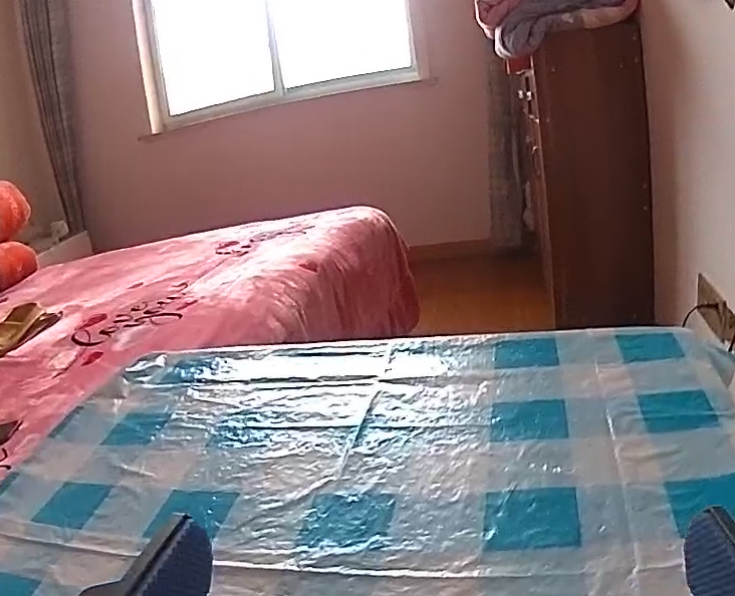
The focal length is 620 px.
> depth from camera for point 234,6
2826 mm
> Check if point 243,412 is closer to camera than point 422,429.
no
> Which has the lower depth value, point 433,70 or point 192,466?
point 192,466
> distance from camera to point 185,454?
470 mm
